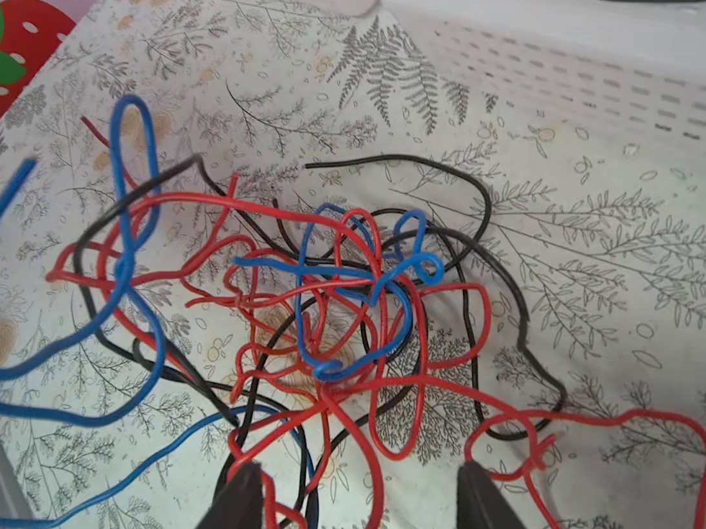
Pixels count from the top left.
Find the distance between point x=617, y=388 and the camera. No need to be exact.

187 mm.

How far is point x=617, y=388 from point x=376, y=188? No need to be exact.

159 mm.

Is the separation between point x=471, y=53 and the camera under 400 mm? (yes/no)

Yes.

